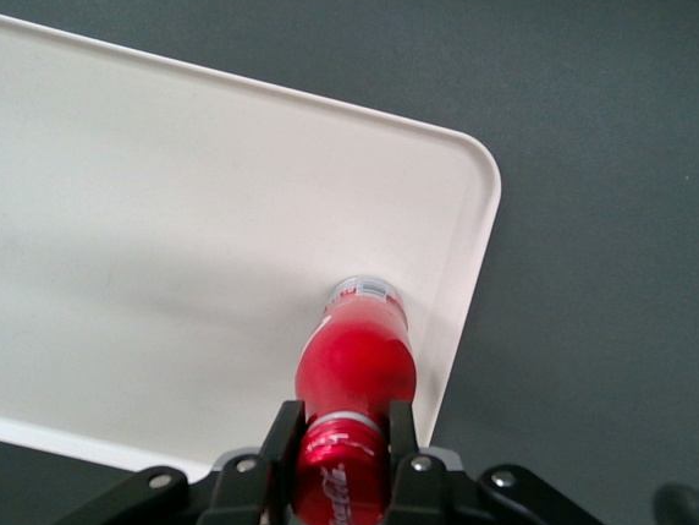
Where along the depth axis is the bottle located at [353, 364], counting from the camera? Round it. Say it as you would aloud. Eighteen centimetres.
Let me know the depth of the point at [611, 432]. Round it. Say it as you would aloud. Thirty-two centimetres.
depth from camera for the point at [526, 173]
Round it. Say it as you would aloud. Thirty centimetres.
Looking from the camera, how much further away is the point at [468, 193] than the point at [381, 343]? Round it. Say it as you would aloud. Eleven centimetres.
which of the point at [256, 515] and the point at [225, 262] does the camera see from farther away The point at [225, 262].
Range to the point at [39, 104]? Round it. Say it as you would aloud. Thirty centimetres.
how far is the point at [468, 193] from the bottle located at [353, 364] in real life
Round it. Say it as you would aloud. Sixteen centimetres.
